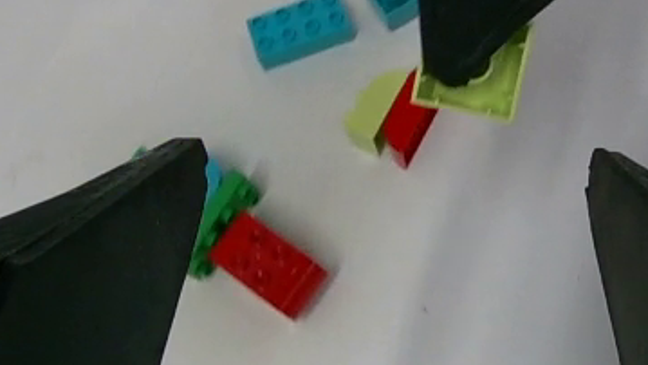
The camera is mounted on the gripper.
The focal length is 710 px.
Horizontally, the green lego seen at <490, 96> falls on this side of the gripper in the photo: right
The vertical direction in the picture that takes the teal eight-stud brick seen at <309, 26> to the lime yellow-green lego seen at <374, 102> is down.
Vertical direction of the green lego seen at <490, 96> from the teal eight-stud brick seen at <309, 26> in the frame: down
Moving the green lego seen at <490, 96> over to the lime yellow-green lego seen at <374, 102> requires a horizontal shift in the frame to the left.
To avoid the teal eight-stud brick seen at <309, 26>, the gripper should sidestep right.
